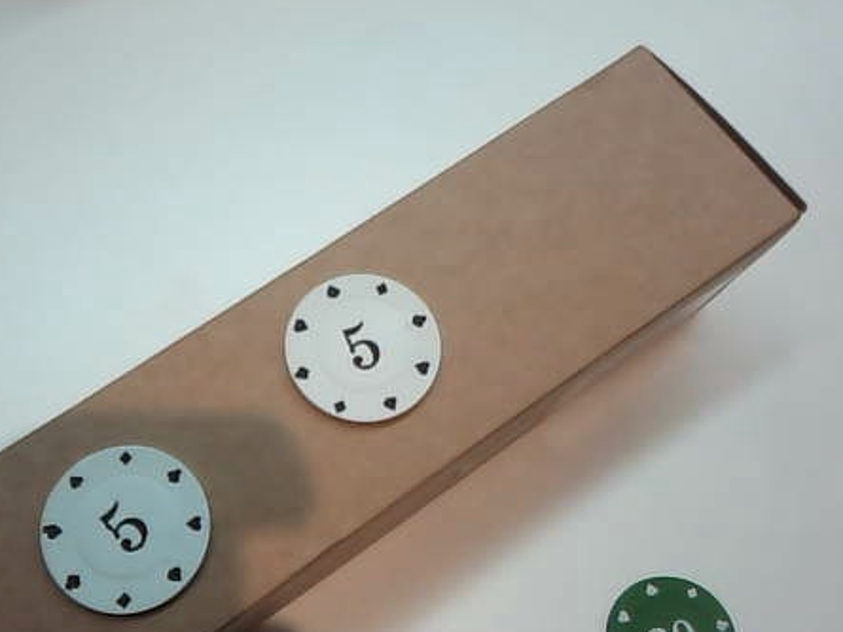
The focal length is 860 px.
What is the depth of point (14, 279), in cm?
28.7
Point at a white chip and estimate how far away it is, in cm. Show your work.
Location: (125, 526)
Edge pixels: (40, 530), (209, 530)
Span in pixels = 209 − 40 = 169 px
True span ≈ 3.8 cm
Distance from the camera = focal length × true span / span in pixels = 860 × 3.8 / 169 = 19.3 cm
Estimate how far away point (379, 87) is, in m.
0.311
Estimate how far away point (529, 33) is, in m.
0.319
